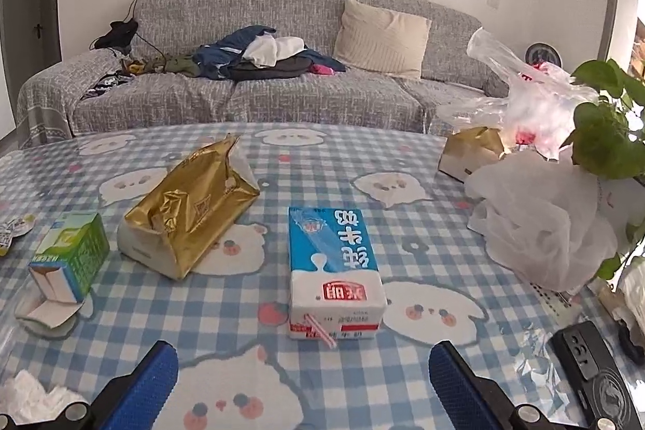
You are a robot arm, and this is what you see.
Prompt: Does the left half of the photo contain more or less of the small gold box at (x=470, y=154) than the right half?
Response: less

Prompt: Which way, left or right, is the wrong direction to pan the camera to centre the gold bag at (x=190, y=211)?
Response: right

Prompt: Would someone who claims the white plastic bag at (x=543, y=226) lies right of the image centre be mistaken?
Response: no

